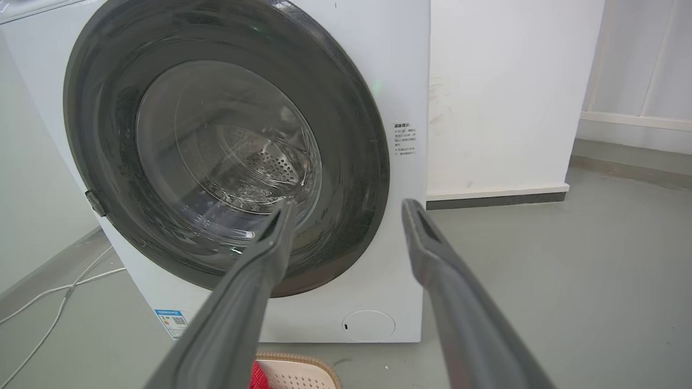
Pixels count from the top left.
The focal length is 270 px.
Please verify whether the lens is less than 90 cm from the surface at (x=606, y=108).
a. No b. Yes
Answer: a
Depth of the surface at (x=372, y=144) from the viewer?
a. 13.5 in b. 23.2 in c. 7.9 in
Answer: a
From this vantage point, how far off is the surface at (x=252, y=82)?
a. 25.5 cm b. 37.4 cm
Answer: b
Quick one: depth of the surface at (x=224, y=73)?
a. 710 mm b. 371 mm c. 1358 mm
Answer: b
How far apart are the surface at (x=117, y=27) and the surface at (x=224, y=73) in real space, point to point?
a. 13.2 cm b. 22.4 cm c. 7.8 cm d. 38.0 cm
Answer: a
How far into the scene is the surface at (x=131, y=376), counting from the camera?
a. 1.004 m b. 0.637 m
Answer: b
